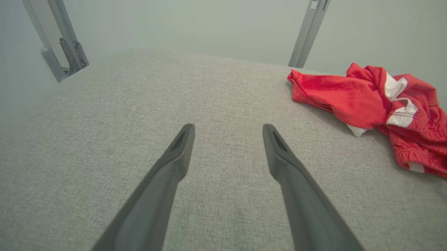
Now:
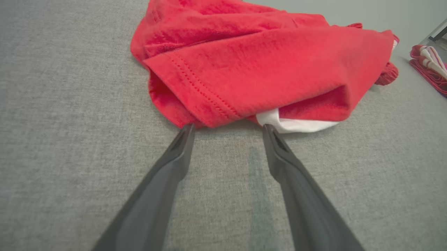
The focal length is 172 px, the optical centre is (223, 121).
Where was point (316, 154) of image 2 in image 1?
[379, 187]
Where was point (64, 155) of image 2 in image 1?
[236, 163]
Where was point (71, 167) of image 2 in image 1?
[240, 169]
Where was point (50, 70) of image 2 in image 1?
[218, 120]
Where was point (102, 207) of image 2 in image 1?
[258, 191]
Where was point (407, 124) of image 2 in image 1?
out of view
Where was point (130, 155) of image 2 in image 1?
[266, 168]
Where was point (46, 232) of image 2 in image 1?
[235, 197]
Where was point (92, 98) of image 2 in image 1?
[242, 137]
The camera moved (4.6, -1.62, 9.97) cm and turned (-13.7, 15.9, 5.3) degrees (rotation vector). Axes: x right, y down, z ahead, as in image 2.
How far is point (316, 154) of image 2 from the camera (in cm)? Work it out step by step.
In image 1: (379, 187)
Lens distortion: too large to triangulate
Depth ≈ 12.5 cm
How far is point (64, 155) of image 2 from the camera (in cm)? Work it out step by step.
In image 1: (236, 163)
Lens distortion: too large to triangulate
Depth ≈ 8.4 cm
